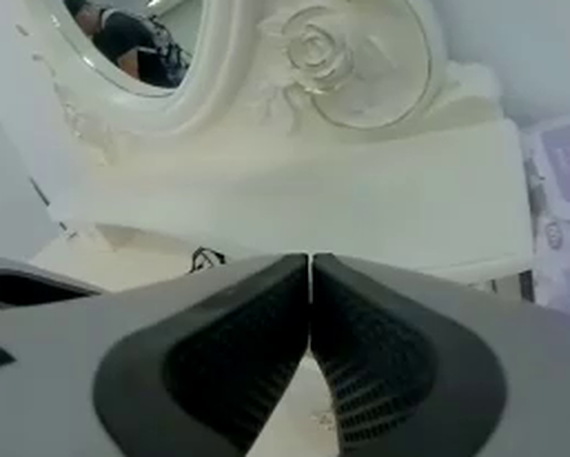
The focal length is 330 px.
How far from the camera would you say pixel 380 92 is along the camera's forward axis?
0.241 meters

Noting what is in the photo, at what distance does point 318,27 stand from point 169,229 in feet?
0.765

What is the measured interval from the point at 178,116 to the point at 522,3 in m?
0.364

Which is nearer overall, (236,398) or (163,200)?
(236,398)

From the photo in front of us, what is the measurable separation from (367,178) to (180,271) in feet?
0.935

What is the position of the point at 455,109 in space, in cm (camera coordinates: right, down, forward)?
(12.9, -8.2, 22.2)

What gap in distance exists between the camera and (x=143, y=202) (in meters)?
0.420

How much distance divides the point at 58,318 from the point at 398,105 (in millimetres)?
244

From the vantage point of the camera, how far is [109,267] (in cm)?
52.6

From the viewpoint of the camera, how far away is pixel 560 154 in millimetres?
175

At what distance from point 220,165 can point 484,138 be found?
0.295 meters

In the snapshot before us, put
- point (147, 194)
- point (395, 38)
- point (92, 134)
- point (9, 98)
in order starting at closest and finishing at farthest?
point (395, 38), point (147, 194), point (92, 134), point (9, 98)

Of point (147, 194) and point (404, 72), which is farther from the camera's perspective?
point (147, 194)

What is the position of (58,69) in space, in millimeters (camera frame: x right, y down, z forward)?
(-390, -231, 469)

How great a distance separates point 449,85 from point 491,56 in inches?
1.77

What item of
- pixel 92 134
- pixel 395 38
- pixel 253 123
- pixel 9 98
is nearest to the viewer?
pixel 395 38

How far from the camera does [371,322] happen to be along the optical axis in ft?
0.293

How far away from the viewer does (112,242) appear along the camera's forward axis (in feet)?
1.804

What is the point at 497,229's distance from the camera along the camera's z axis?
0.161m

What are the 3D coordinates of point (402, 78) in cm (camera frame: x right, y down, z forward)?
(8.8, -10.6, 22.1)

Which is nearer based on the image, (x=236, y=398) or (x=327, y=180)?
(x=236, y=398)

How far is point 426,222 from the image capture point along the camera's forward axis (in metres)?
0.191

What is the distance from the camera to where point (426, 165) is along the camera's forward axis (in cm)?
22.6
